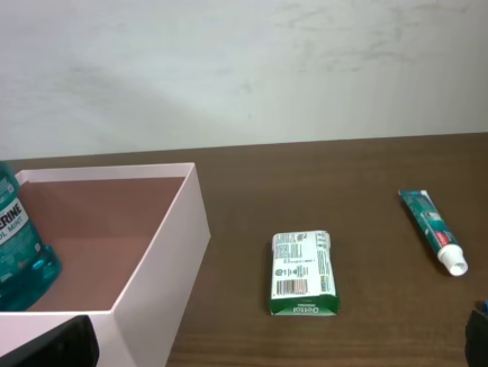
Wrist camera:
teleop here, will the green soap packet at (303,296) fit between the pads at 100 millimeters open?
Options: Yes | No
Yes
